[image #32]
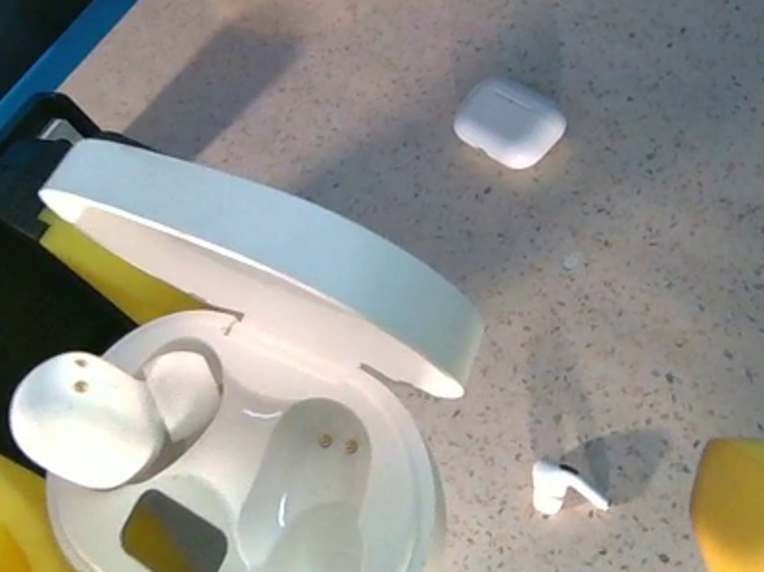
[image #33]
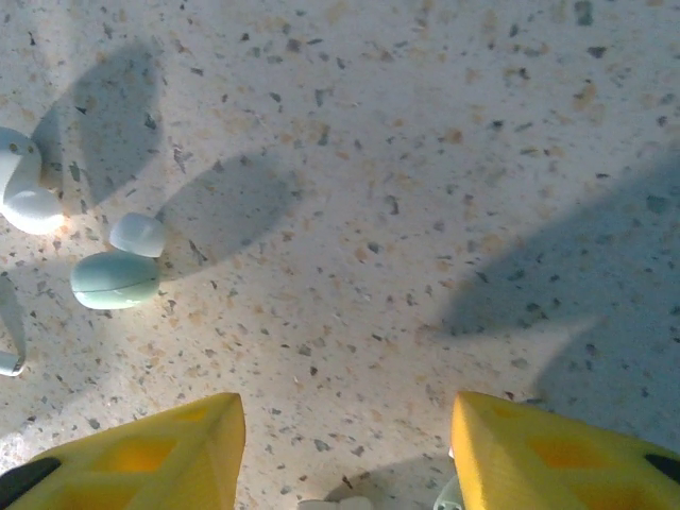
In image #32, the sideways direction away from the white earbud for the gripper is left.
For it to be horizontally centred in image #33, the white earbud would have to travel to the right.
